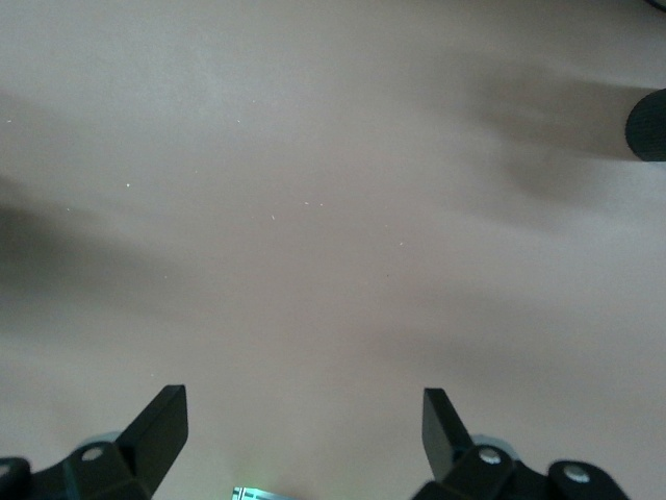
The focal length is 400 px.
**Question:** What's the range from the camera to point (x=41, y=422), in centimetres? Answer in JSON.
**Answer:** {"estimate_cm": 68.1}

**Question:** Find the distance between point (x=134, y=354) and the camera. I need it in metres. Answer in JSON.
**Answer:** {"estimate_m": 0.648}

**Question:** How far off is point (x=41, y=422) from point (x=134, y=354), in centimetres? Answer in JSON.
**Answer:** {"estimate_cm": 21.9}

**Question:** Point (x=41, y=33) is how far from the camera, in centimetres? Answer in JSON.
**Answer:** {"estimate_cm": 54.9}

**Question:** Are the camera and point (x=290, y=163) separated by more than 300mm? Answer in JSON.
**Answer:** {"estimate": true}

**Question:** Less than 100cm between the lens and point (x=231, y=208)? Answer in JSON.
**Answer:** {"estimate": true}

